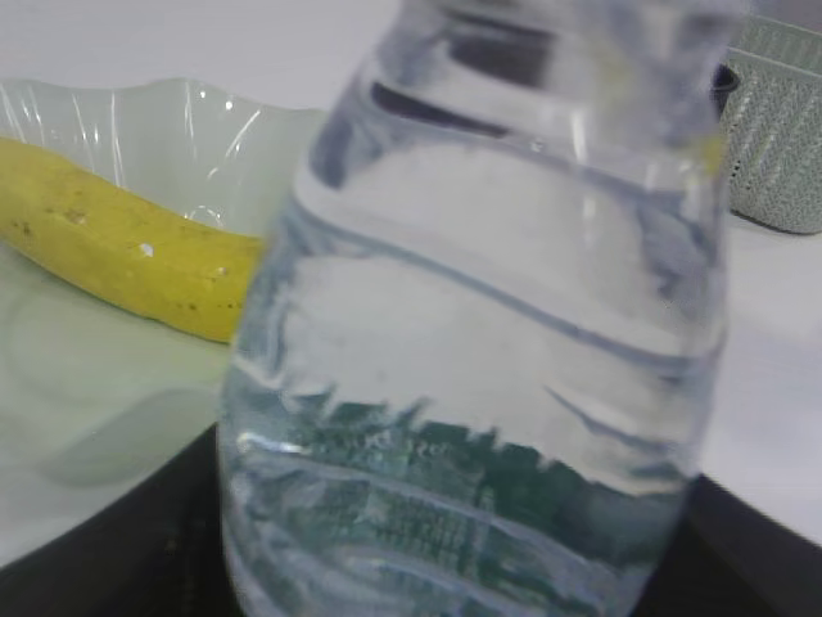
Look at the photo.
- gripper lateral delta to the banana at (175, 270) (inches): left by 3.5
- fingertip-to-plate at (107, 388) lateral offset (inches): left by 4.1
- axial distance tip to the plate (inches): 3.3
